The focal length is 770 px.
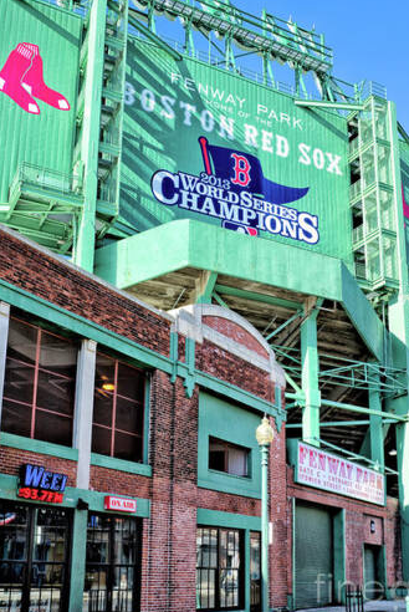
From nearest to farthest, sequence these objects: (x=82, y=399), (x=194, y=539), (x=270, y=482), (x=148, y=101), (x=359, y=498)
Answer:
(x=82, y=399)
(x=194, y=539)
(x=270, y=482)
(x=359, y=498)
(x=148, y=101)

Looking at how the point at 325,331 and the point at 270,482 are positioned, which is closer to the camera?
the point at 270,482

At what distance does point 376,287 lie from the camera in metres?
49.5

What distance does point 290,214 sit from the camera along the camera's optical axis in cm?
4753

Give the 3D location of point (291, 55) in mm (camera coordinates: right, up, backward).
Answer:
(6126, 17638, -53938)

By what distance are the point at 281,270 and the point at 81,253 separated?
9.84 meters

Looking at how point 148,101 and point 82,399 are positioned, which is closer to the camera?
point 82,399

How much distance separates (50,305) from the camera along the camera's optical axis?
18120mm

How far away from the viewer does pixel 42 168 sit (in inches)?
1448

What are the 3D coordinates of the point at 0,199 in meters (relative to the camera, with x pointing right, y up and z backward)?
(-9.85, 5.14, -37.46)

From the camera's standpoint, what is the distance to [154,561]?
67.6 feet

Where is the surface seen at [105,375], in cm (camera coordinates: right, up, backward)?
(-263, -182, -2056)

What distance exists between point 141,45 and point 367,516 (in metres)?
28.6

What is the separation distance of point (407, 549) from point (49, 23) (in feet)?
116

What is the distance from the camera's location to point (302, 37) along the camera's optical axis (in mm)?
55899

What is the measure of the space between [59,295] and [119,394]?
12.4ft

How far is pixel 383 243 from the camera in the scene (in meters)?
49.4

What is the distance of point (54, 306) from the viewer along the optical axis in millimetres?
18244

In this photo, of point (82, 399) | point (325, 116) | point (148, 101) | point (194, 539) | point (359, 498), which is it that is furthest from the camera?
point (325, 116)

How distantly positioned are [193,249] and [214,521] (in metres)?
15.5

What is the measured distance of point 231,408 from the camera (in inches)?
1019

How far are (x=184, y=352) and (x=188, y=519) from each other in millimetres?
4798

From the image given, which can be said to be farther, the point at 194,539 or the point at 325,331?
the point at 325,331
